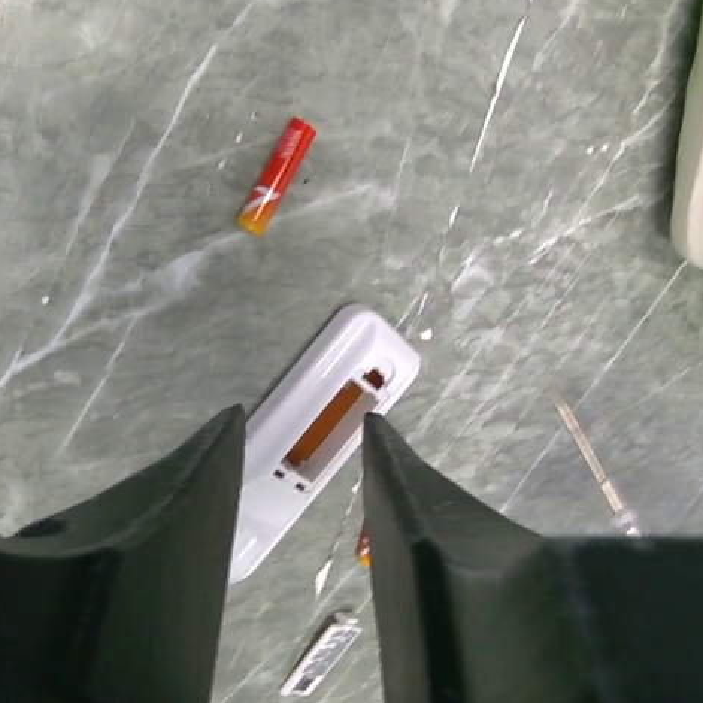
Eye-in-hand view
how much further does the gripper need to advance to be level with the battery at column 270, row 187
Reply in plain English.
Answer: Estimated 3.8 inches.
how far sideways is the battery at column 270, row 187 from the tool tip
Reply in plain English.
Answer: 0.6 inches to the left, approximately.
